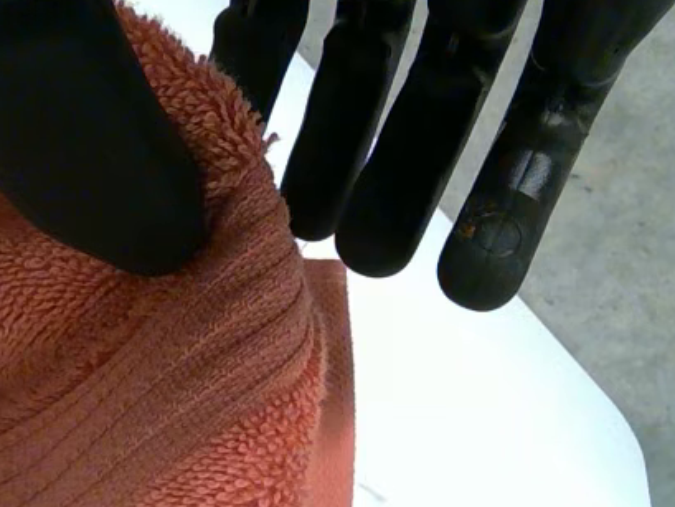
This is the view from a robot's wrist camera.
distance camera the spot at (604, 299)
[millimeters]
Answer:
~627 millimeters
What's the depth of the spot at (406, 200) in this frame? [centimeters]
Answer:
~12.9 centimeters
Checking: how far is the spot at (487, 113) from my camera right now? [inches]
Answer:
~24.0 inches
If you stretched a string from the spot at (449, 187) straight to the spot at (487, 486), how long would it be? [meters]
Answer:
~0.335 meters
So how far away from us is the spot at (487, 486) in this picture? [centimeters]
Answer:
~36.9 centimeters
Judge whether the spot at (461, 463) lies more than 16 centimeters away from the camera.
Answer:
Yep
